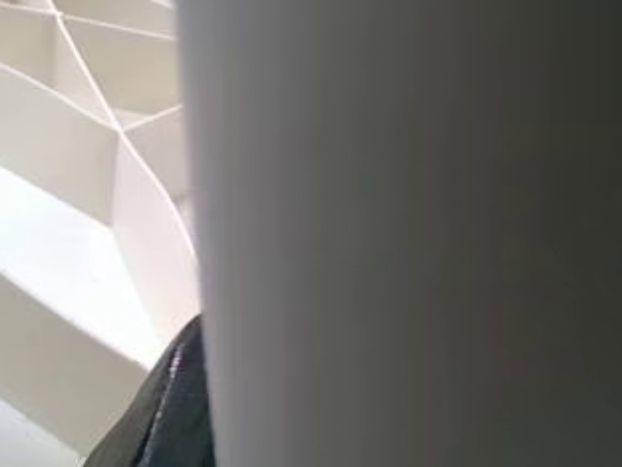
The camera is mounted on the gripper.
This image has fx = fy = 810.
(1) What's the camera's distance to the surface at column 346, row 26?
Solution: 2.0 inches
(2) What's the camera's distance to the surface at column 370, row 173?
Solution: 2.1 inches
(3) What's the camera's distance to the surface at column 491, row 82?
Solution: 1.9 inches
